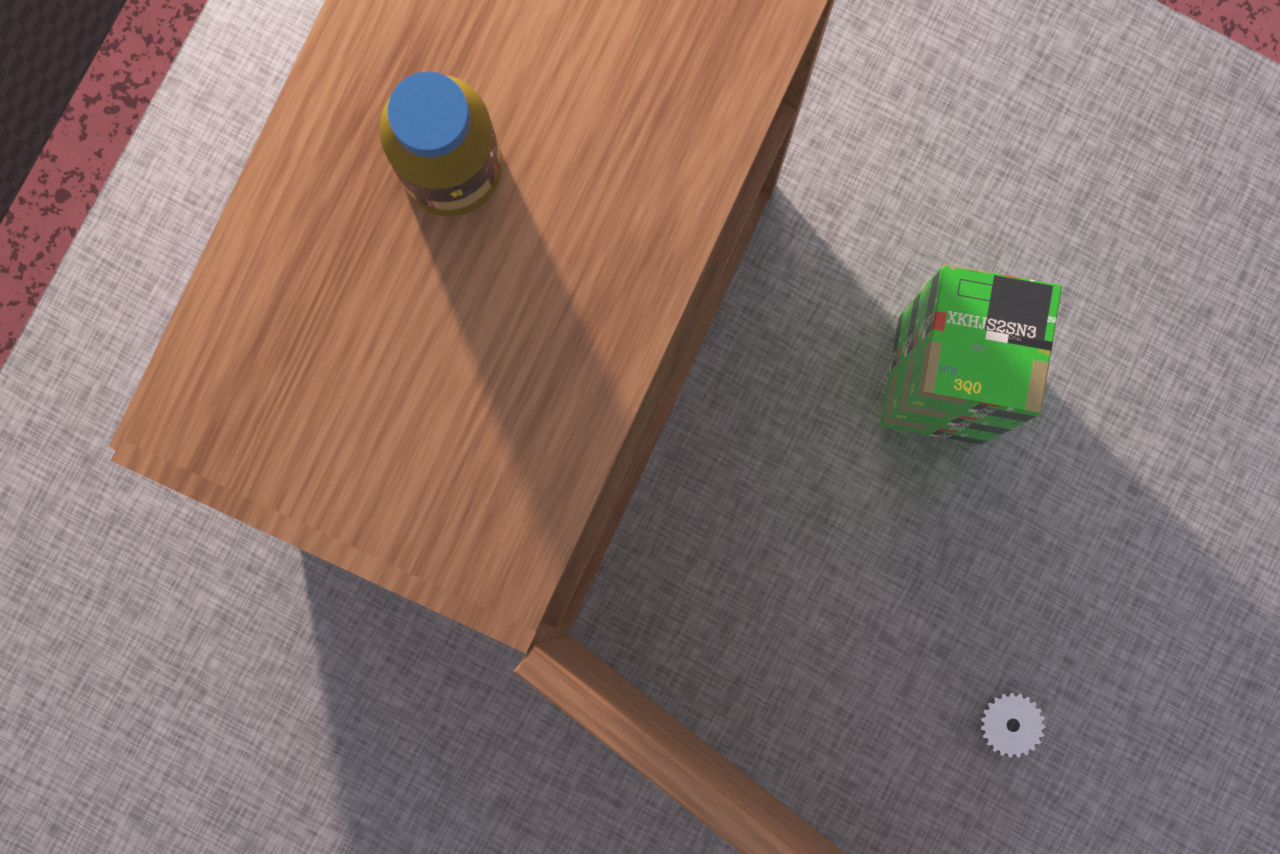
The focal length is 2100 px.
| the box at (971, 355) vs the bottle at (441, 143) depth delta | 35.8 centimeters |
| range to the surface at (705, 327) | 133.8 centimeters |
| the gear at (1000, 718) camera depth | 131.2 centimeters |
